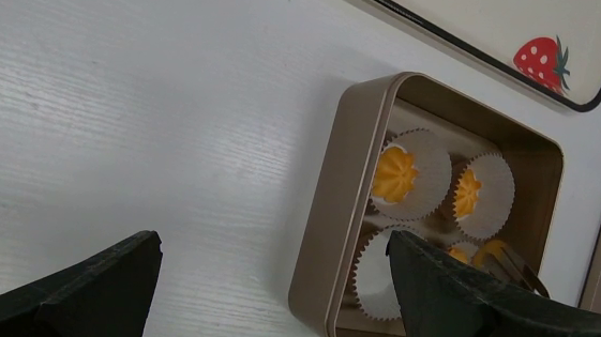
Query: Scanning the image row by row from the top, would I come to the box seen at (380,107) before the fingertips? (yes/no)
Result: Yes.
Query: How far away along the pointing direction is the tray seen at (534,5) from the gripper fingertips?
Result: 29.2 centimetres in the pointing direction.
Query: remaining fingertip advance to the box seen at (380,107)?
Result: 12.3 centimetres ahead.
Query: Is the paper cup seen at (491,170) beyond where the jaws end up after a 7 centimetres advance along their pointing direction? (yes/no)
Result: yes
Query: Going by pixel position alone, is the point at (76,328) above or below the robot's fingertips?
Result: The point at (76,328) appears below the robot's fingertips in the shot.
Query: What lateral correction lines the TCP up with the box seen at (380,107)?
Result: 6.2 centimetres to the right.
